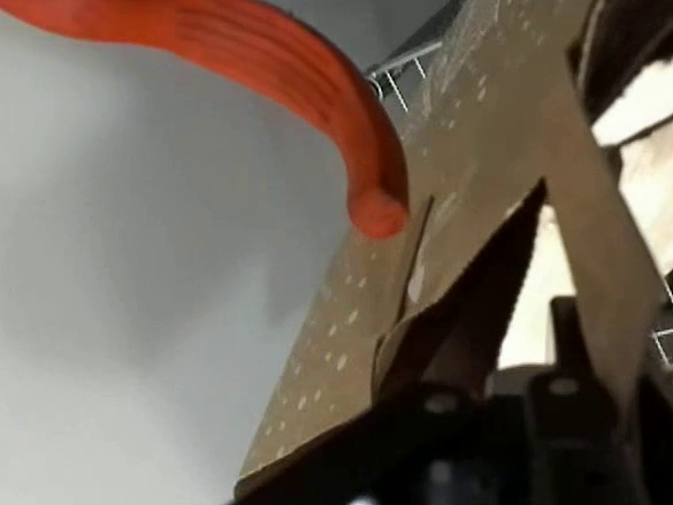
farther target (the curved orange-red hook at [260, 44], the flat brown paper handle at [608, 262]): the curved orange-red hook
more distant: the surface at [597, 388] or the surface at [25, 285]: the surface at [25, 285]
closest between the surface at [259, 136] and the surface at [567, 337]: the surface at [567, 337]
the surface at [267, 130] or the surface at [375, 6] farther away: the surface at [375, 6]
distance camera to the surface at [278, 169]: 860 mm
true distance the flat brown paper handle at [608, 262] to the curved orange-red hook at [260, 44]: 131 mm
